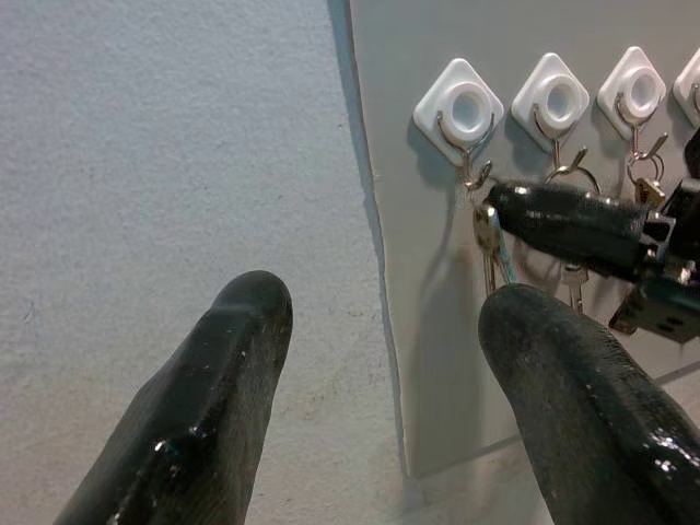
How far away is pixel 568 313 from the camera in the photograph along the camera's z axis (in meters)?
0.08

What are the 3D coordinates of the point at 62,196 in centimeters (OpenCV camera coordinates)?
(-12.0, -2.7, 18.0)

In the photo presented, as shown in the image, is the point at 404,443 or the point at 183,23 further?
the point at 404,443

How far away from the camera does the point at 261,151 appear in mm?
205

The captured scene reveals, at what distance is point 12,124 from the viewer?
170 mm

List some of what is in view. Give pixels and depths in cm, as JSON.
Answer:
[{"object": "keys", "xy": [488, 246], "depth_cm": 22.6}]

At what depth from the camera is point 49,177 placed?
0.18 metres

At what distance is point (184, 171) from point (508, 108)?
0.17m

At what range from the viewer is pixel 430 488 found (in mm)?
276

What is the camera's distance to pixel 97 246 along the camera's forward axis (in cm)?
18.8

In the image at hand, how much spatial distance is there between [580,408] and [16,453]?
0.745ft

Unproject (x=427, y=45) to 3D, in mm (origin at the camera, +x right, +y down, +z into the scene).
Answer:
(34, -106, 217)

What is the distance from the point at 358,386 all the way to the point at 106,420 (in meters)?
0.12

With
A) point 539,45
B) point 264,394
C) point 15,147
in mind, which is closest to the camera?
point 264,394

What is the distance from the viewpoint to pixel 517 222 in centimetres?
19.2

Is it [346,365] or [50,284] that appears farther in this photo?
[346,365]

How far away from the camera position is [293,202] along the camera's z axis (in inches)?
8.42

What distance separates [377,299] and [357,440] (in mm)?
82
